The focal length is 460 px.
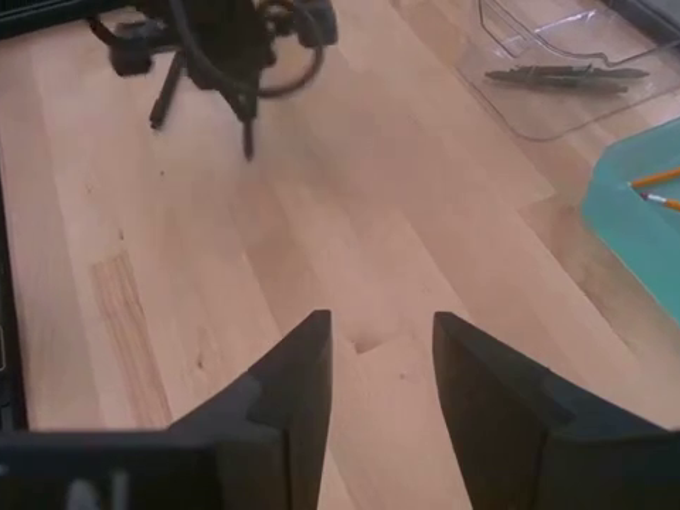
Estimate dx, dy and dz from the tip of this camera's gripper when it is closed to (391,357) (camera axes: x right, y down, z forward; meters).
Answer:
(0.026, 0.060, 0.242)

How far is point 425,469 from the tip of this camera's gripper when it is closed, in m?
0.239

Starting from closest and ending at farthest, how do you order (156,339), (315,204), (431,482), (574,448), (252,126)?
(574,448), (431,482), (156,339), (315,204), (252,126)

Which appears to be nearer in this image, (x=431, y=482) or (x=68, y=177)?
(x=431, y=482)

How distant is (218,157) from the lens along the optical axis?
1.545 feet

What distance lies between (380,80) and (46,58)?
16.39 inches

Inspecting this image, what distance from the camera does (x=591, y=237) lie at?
39.8 cm

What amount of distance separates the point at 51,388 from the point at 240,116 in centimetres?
28.0

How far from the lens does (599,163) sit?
36.8 centimetres

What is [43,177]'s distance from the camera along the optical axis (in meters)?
0.473

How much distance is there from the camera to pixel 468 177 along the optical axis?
0.439m

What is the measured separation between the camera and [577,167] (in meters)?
0.439

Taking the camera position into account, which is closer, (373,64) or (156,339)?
(156,339)

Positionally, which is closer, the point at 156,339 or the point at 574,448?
the point at 574,448

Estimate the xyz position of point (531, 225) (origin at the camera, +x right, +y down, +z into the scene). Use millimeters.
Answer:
(173, -26, 407)

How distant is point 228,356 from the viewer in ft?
1.182

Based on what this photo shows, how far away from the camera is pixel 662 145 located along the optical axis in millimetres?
402

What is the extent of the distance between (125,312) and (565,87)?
0.497 meters

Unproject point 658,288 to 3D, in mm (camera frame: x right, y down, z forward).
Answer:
(254, 27, 358)

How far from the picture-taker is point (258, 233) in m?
0.420

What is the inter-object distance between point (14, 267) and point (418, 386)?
0.372 m

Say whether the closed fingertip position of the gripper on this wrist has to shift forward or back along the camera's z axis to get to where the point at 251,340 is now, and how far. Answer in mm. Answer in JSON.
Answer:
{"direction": "forward", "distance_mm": 257}

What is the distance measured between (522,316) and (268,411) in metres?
0.340

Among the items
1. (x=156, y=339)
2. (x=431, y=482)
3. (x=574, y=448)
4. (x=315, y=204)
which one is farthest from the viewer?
(x=315, y=204)

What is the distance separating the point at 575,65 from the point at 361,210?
1.027 ft

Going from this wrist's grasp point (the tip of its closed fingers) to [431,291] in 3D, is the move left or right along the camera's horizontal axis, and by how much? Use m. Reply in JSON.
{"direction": "right", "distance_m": 0.063}

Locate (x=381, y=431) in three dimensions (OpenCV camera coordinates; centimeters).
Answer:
(3.0, 12.4, 32.2)
